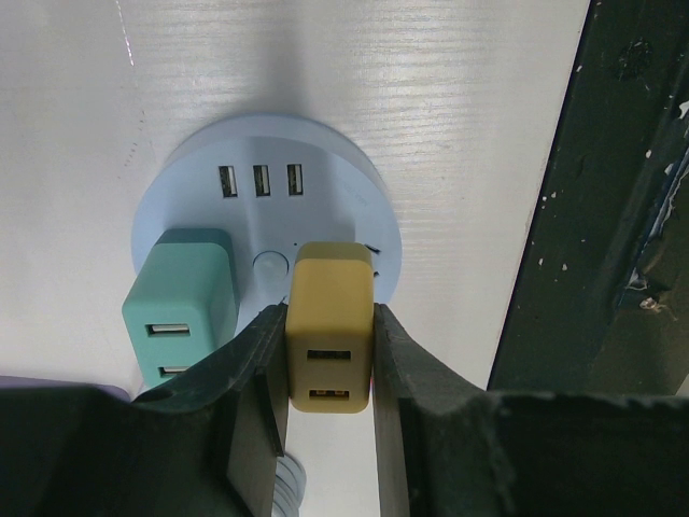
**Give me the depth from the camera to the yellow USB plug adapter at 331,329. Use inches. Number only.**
4.6

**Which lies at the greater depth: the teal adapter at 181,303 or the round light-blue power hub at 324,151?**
round light-blue power hub

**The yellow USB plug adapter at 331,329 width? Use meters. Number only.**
0.024

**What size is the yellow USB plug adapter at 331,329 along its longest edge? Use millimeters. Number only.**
55

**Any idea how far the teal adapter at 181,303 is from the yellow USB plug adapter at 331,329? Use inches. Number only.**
1.8

